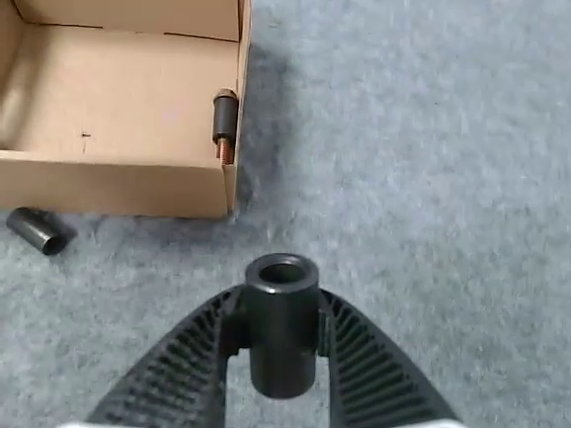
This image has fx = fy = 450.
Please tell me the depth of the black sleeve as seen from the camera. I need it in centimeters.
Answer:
12.2 cm
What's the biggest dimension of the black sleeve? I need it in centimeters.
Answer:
4.3 cm
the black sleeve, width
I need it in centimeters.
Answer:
1.9 cm
